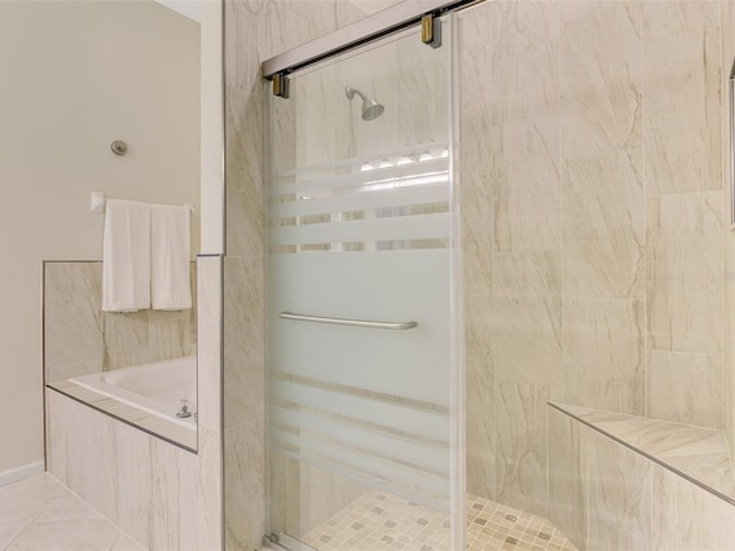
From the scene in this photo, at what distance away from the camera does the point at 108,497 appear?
1.93m

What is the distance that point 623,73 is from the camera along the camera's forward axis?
1.95 metres

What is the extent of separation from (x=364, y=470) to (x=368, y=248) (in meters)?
0.72

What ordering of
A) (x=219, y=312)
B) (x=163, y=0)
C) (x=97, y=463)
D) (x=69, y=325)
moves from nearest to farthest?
(x=219, y=312) → (x=97, y=463) → (x=69, y=325) → (x=163, y=0)

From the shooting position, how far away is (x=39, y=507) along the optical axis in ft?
6.67

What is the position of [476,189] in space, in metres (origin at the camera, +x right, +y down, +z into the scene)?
(0.54, -0.43, 2.27)

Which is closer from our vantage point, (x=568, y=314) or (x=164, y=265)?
(x=568, y=314)

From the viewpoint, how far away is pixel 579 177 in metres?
2.04

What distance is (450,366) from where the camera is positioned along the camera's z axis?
1283mm

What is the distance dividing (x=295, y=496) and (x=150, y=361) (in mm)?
1679

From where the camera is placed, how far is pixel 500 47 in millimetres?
2214

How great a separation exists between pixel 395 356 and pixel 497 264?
1045 mm

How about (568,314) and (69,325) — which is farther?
(69,325)

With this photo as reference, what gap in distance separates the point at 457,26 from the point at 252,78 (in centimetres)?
78

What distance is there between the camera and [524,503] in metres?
2.15

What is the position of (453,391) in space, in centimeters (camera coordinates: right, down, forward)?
(24, 33, 128)

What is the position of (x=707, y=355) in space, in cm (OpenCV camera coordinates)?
(135, 32, 184)

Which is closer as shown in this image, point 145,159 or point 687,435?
point 687,435

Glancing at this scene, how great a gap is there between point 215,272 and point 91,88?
187 cm

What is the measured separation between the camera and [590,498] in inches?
71.5

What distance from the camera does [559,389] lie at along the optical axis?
6.88 feet

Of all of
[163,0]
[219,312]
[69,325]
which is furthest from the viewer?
[163,0]

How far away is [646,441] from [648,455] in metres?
0.12
